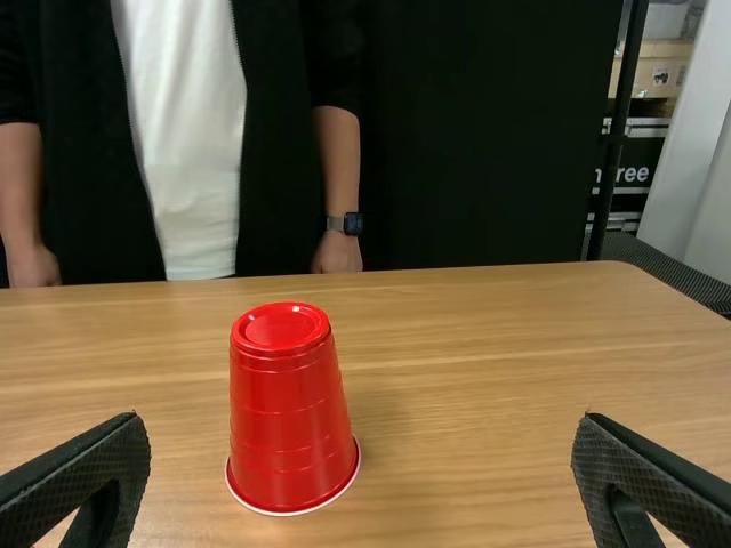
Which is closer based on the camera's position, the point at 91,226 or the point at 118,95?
the point at 118,95

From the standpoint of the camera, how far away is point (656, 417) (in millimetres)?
359

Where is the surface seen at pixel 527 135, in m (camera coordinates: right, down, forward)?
(0.366, -0.306, 0.958)

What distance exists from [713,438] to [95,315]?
2.077ft

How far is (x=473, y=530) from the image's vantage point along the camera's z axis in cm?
27.1

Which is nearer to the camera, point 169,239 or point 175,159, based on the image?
point 175,159

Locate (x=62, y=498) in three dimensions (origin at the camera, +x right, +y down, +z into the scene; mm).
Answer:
(-47, 35, 70)

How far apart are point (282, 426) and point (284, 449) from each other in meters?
0.017

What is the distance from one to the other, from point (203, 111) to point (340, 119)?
20.9cm

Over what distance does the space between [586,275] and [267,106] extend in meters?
0.503

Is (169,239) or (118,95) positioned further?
(169,239)

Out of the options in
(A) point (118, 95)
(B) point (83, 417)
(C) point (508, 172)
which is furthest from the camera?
(C) point (508, 172)

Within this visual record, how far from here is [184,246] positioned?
649 millimetres

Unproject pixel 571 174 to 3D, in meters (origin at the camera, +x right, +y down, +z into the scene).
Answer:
(0.493, -0.236, 1.019)

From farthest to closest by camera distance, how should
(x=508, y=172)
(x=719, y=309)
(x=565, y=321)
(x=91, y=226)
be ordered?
(x=719, y=309) > (x=508, y=172) > (x=91, y=226) > (x=565, y=321)

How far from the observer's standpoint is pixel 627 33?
3.364 ft

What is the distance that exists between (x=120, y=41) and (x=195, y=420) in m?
0.481

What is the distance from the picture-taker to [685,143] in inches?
79.97

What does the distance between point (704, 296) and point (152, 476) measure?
176.8 cm

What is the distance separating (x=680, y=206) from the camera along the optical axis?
206.5 centimetres

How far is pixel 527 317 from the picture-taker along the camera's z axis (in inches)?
20.19

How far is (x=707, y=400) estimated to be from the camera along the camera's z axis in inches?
14.83

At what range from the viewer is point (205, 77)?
0.574 meters
